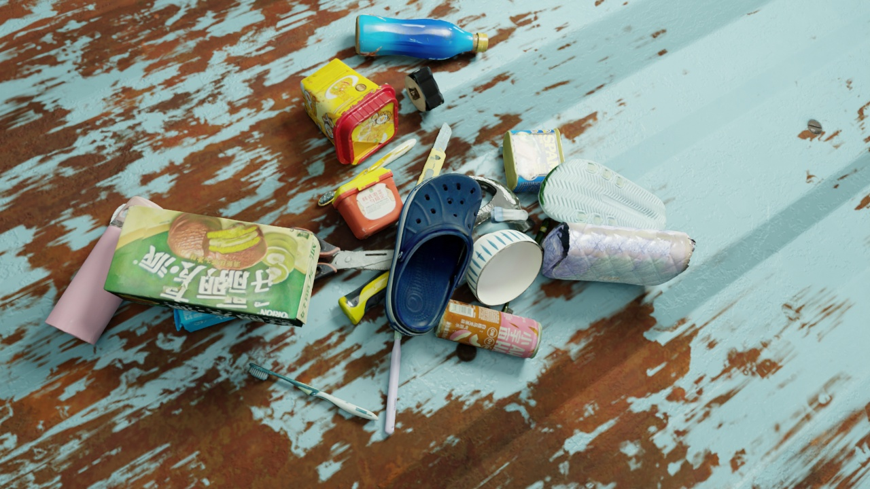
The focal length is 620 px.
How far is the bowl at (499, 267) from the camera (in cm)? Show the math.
Edges: (467, 267), (541, 267)
Physical size across the line of sight ≈ 10.6 cm
Size in the image = 541 - 467 = 74 px
Distance from the camera = focal length * physical size / size in the image = 620 * 10.6 / 74 = 88.8 cm
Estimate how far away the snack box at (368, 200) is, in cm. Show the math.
Edges: (333, 206), (392, 174)
Physical size across the line of sight ≈ 9.9 cm
Size in the image = sqrt((392 - 333)^2 + (206 - 174)^2) = 67 px
Distance from the camera = focal length * physical size / size in the image = 620 * 9.9 / 67 = 91.6 cm
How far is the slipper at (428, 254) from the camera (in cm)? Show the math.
Edges: (448, 173), (419, 334)
Physical size across the line of sight ≈ 22.7 cm
Size in the image = sqrt((448 - 419)^2 + (334 - 173)^2) = 164 px
Distance from the camera = focal length * physical size / size in the image = 620 * 22.7 / 164 = 85.8 cm
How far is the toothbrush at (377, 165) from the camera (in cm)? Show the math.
Edges: (317, 204), (416, 139)
Physical size across the line of sight ≈ 18.2 cm
Size in the image = sqrt((416 - 317)^2 + (204 - 139)^2) = 118 px
Distance from the camera = focal length * physical size / size in the image = 620 * 18.2 / 118 = 95.6 cm
